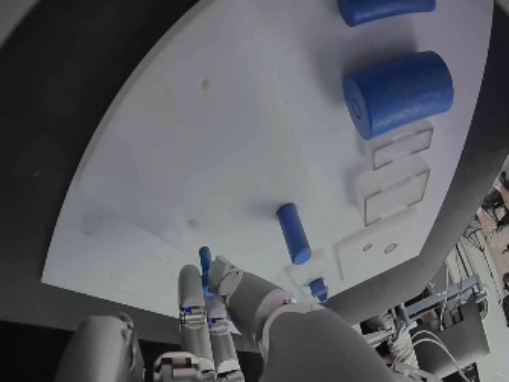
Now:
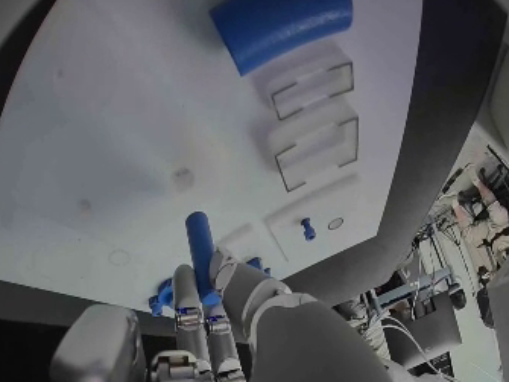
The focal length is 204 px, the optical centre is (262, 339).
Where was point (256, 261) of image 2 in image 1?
[320, 280]
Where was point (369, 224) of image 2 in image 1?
[415, 246]
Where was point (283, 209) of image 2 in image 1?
[351, 236]
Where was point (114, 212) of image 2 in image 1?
[211, 232]
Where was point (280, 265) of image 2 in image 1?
[336, 284]
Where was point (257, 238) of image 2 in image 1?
[325, 261]
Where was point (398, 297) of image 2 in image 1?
[426, 308]
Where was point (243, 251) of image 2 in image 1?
[311, 273]
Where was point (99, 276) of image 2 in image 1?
[174, 290]
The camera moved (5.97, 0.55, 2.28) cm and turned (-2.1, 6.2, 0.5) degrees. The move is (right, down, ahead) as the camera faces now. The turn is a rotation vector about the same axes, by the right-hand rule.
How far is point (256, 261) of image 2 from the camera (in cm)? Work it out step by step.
In image 1: (320, 280)
Lens distortion: too large to triangulate
Depth ≈ 26.6 cm
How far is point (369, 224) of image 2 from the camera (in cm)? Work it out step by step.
In image 1: (415, 246)
Lens distortion: too large to triangulate
Depth ≈ 28.0 cm
